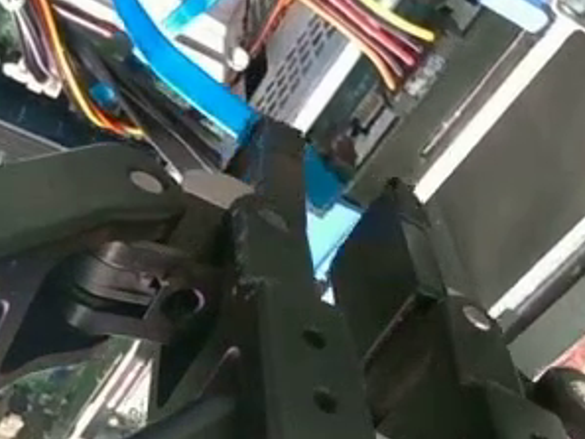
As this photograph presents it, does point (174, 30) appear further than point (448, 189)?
No

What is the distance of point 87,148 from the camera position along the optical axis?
116mm

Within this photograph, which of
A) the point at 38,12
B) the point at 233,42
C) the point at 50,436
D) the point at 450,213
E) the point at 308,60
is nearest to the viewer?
the point at 308,60

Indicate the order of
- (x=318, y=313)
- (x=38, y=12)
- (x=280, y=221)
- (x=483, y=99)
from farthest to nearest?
(x=38, y=12) > (x=483, y=99) > (x=280, y=221) > (x=318, y=313)

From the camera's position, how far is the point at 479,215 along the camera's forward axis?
30.0 cm

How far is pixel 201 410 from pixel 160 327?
0.119ft

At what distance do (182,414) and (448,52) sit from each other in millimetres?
130

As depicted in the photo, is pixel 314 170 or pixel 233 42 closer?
pixel 314 170

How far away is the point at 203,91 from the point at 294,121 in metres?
0.040

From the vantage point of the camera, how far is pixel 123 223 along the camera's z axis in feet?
0.359

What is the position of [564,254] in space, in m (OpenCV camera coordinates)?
(0.078, 0.010, 0.225)

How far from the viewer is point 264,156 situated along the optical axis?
146 mm

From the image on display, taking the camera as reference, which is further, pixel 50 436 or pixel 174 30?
pixel 50 436

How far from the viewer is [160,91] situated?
30.2 centimetres

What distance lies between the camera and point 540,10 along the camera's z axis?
0.598 feet

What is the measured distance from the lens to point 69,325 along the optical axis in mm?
115

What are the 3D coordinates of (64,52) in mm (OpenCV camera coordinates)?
(-83, -61, 283)

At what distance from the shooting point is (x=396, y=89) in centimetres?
19.5

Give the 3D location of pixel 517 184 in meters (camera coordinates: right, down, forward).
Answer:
(0.081, -0.013, 0.283)

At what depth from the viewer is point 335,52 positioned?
0.692 feet

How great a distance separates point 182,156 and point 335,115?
0.324 feet

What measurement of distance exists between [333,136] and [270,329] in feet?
0.430
